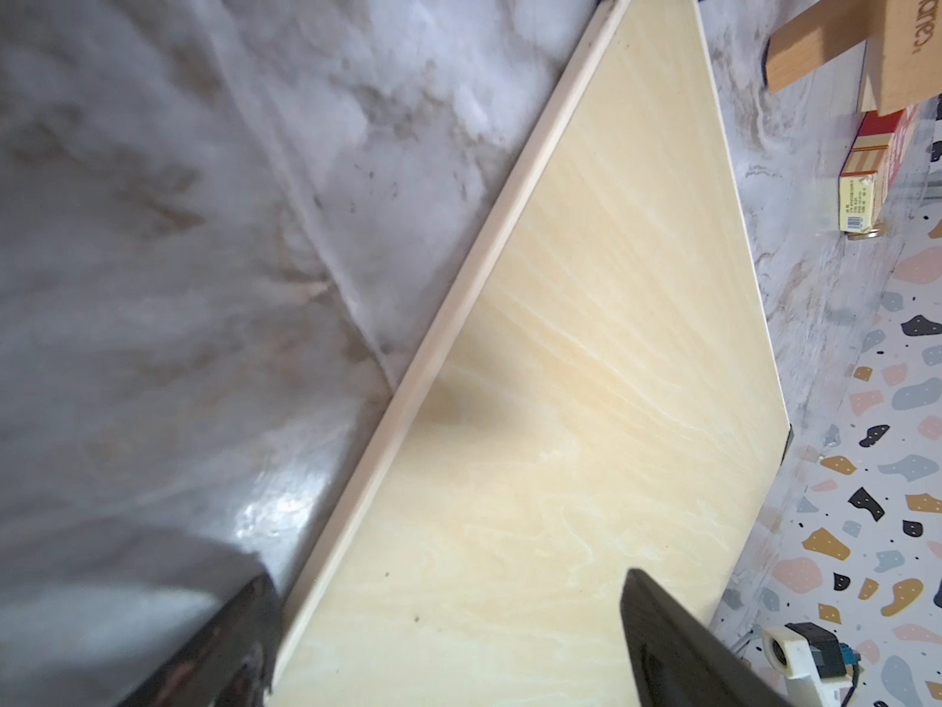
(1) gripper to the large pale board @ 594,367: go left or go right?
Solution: right
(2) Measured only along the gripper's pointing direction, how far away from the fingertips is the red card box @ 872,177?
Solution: 9.9 in
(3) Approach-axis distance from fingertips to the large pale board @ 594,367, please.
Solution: 3.1 in
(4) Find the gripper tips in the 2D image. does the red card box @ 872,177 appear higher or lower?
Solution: higher
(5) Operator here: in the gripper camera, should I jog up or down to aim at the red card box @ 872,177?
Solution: up
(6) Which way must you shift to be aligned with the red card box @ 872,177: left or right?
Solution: right
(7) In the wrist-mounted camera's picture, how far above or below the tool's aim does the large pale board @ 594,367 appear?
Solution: up 0.6 in
